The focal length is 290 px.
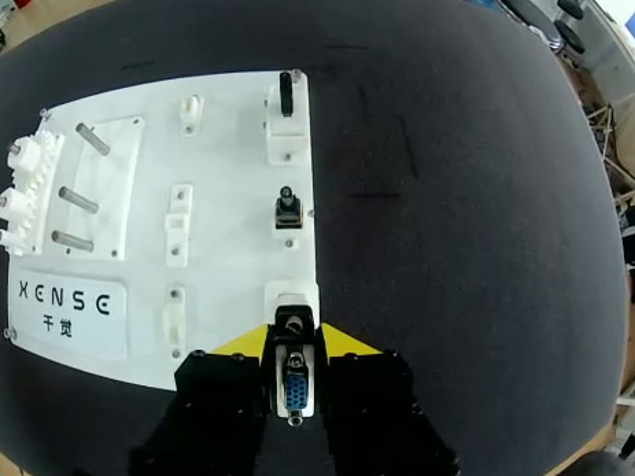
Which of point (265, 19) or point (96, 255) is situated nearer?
point (96, 255)

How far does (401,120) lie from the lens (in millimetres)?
231

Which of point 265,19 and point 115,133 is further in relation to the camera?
point 265,19

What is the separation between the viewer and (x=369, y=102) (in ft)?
0.759

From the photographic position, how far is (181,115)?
7.52 inches

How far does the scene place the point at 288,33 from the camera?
241mm

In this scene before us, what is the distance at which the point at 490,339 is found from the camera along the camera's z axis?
20.1 centimetres

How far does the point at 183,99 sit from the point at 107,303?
0.578ft

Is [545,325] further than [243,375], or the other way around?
[545,325]

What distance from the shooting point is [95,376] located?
161 millimetres

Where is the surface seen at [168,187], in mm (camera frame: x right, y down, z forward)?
(-110, -37, 192)

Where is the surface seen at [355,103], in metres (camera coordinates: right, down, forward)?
(0.034, -0.115, 0.229)

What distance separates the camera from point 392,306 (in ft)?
0.653

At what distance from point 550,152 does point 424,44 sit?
0.641 ft

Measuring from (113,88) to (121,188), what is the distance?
0.431ft

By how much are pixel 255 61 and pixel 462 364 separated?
319 mm

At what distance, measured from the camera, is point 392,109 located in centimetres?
23.2
